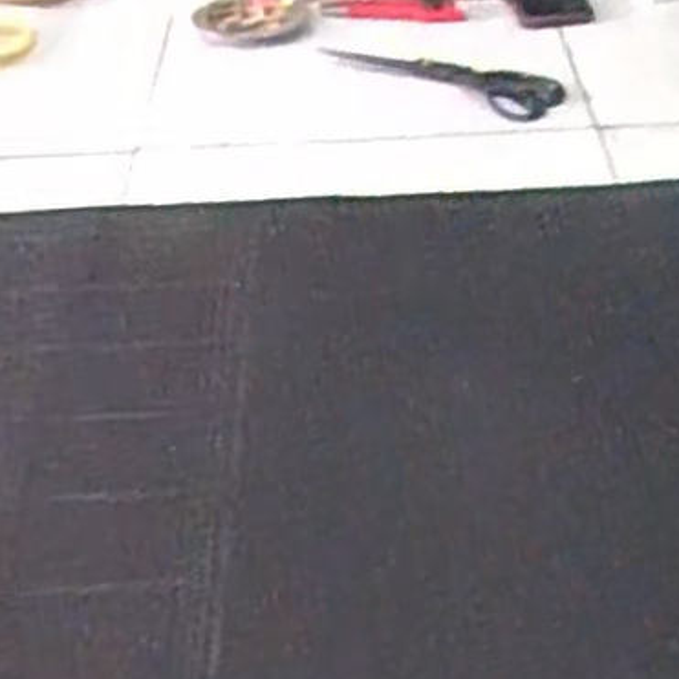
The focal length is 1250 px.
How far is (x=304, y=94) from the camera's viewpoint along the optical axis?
43.78 inches

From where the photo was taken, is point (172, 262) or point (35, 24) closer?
point (172, 262)

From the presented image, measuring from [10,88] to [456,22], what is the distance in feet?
1.414

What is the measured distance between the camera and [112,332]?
0.904 metres

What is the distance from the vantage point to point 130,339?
2.953 ft

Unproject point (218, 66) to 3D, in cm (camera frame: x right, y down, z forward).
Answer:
(-11.3, -25.6, 116.9)

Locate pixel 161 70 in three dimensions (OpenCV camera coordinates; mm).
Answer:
(-162, -246, 1142)

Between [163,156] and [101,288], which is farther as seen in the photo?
[163,156]

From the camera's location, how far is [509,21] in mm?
1214

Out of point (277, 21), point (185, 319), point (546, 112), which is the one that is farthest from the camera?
point (277, 21)

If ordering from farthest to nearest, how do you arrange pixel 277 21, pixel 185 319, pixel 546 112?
pixel 277 21
pixel 546 112
pixel 185 319

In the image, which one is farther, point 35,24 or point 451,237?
point 35,24

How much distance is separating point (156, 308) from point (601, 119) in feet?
1.375

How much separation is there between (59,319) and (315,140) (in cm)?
28.3

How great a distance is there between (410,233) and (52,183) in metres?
0.335

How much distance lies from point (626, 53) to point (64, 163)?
1.745ft

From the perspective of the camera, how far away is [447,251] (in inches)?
37.07

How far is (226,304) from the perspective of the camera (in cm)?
91.5

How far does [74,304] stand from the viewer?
929 mm

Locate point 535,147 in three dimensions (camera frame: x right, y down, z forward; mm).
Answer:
(169, -166, 1066)

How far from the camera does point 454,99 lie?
1100 millimetres

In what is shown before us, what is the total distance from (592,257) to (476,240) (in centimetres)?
8.8

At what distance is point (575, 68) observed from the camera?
45.37 inches
